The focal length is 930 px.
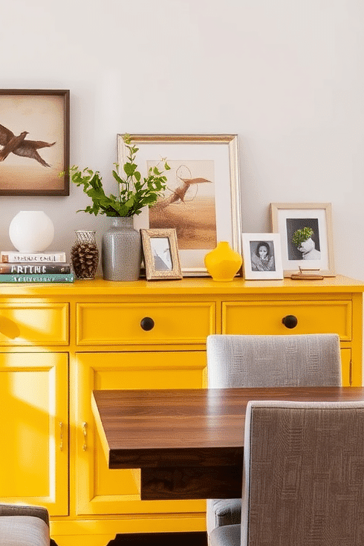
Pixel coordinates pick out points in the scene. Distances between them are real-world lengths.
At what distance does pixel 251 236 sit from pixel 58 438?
1171mm

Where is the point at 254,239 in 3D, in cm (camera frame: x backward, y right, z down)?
(-393, 30, -14)

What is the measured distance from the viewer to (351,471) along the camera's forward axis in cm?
203

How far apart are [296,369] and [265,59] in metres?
1.61

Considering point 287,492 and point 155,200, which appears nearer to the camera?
point 287,492

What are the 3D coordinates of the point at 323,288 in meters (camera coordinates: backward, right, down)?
(-3.60, 0.54, 0.06)

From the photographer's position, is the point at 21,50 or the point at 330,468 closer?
the point at 330,468

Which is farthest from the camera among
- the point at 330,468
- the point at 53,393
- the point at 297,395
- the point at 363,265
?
the point at 363,265

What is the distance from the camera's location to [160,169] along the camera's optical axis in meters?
3.95

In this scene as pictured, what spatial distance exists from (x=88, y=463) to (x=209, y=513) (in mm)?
843

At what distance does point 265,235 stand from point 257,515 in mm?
2020

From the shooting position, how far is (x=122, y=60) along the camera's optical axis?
12.9 feet

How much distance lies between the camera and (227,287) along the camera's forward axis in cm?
359

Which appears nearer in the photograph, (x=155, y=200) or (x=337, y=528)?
(x=337, y=528)

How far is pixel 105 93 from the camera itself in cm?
394

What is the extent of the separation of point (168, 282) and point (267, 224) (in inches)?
23.9

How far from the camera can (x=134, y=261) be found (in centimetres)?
373

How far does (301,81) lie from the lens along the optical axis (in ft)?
13.3

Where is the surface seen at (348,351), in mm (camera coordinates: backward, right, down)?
(-3637, 639, 301)

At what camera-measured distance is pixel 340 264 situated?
4139 mm

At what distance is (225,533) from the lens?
2.48 metres

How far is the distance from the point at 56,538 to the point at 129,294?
965mm

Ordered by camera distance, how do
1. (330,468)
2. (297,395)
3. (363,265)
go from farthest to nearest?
(363,265) → (297,395) → (330,468)
